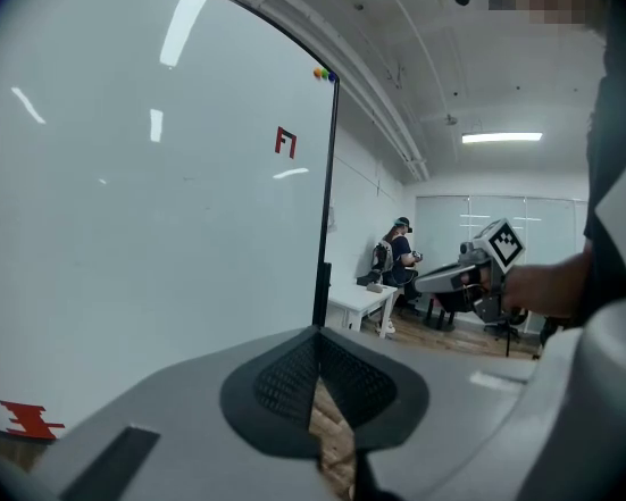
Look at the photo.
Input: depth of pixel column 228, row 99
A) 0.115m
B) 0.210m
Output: B
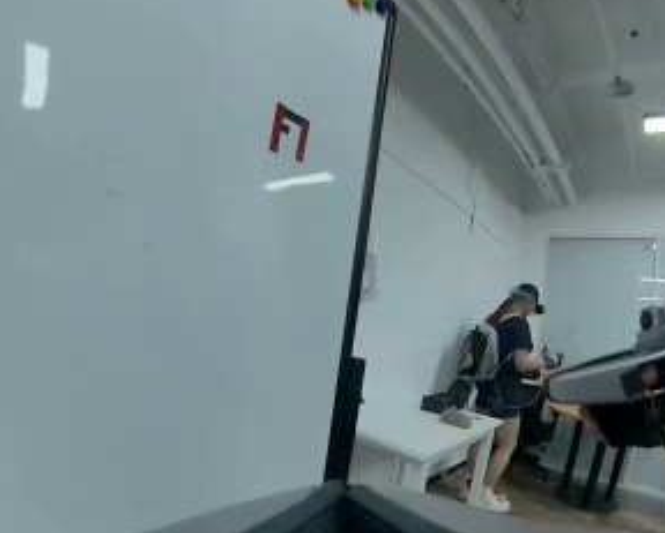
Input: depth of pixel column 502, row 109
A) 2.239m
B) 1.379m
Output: A
